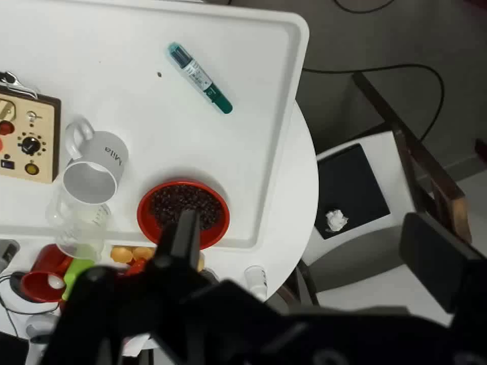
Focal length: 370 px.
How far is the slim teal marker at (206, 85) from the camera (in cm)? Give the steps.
Physical span ≈ 13.2 cm
Edge pixels: (170, 44), (230, 111)
Span in pixels = √((230 - 170)² + (111 - 44)²) = 90 px
Depth = focal length × physical span / span in pixels = 370 × 13.2 / 90 = 54.3 cm
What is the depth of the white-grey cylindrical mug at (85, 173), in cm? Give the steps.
Physical span ≈ 11.7 cm
Edge pixels: (77, 199), (101, 131)
Span in pixels = √((101 - 77)² + (199 - 131)²) = 72 px
Depth = focal length × physical span / span in pixels = 370 × 11.7 / 72 = 60.1 cm
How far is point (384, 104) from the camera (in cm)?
116.1
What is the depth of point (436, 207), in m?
1.073
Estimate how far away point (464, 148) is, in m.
1.522
